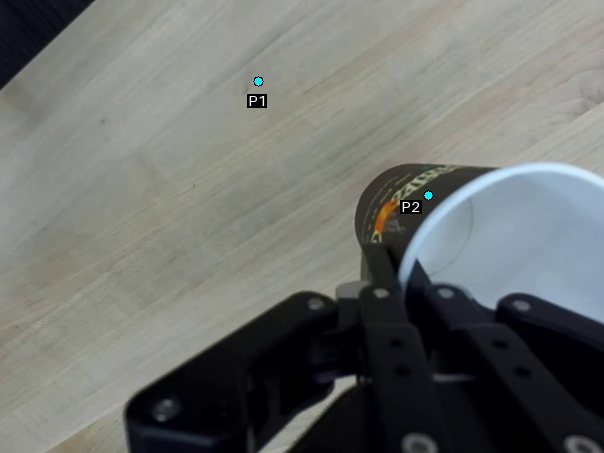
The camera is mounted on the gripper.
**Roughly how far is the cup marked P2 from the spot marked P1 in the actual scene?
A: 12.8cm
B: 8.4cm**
A

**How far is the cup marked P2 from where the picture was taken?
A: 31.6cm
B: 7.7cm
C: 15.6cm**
C

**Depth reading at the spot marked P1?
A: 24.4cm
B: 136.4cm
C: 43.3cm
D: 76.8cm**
A

